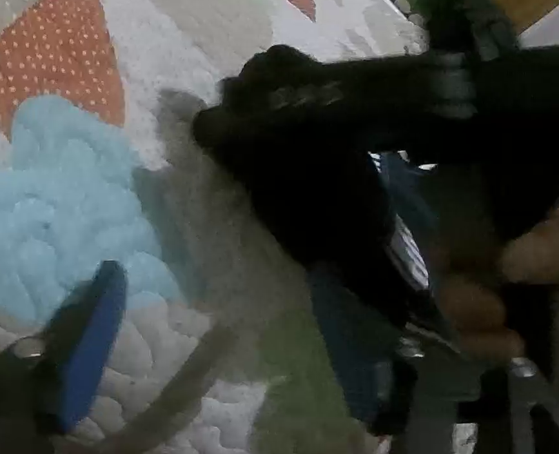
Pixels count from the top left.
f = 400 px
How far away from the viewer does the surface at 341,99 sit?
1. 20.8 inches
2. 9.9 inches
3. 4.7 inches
3
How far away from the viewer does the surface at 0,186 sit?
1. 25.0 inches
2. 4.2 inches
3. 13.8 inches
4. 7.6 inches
2
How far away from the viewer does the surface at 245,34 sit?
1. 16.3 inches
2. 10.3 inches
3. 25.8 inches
2
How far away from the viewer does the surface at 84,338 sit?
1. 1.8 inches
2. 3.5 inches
2
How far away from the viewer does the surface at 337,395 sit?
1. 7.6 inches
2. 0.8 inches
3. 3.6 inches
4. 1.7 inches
1
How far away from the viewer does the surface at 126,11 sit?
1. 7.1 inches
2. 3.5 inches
1
